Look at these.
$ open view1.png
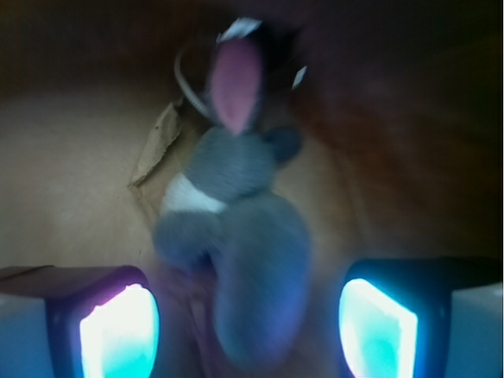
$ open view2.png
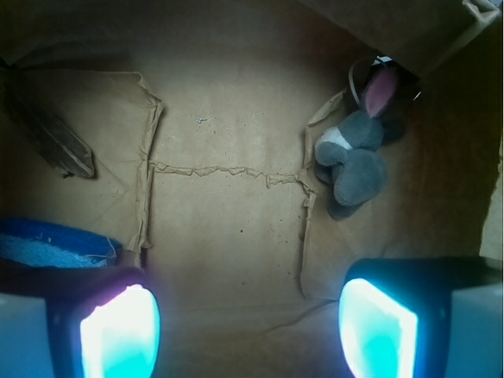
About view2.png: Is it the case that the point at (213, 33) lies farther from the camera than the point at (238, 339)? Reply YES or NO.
NO
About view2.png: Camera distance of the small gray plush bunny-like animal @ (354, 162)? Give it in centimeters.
13.2
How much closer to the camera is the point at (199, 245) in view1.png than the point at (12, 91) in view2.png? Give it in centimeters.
8.4
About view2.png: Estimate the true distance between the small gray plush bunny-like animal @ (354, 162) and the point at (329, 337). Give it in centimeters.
13.1
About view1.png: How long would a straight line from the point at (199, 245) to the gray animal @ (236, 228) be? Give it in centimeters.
1.0
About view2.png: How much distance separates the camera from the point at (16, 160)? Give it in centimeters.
15.1
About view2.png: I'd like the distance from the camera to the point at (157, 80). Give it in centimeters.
16.7
